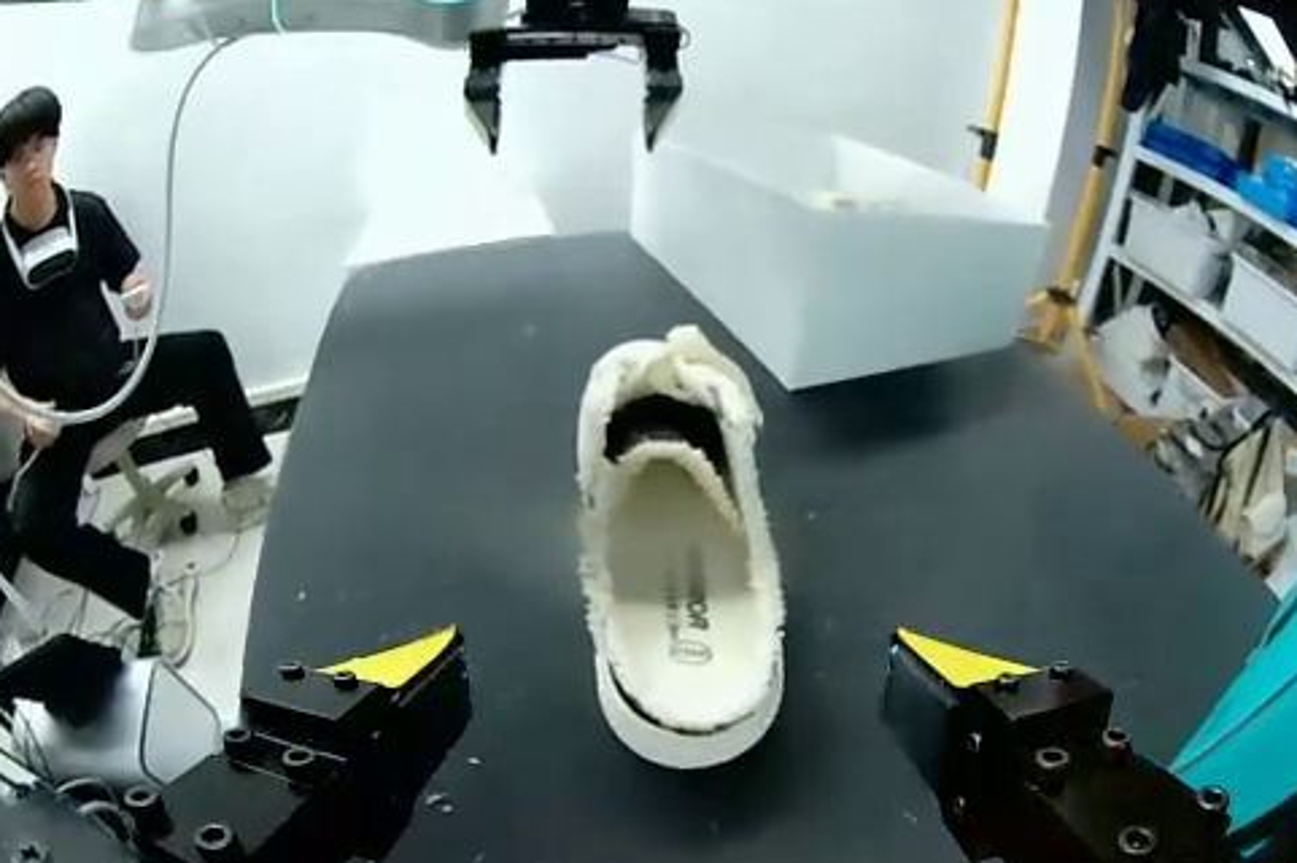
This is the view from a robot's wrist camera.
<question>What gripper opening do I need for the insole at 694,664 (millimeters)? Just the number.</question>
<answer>54</answer>
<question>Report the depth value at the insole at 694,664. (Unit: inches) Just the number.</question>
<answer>7.8</answer>
